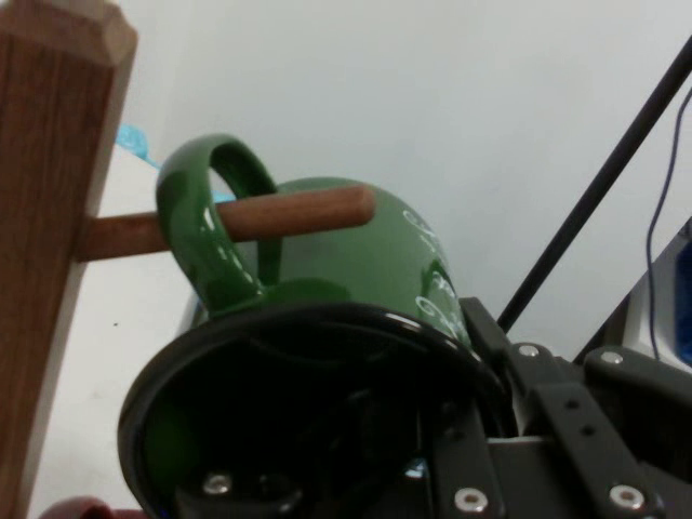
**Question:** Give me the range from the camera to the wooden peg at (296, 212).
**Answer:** about 13.5 cm

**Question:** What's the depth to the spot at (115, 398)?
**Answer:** about 42.0 cm

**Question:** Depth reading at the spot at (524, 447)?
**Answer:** about 11.5 cm

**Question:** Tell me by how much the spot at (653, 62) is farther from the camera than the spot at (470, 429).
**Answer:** about 67.3 cm

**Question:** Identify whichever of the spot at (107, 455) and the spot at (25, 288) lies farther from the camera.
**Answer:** the spot at (107, 455)

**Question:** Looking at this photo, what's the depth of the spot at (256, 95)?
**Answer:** about 92.3 cm

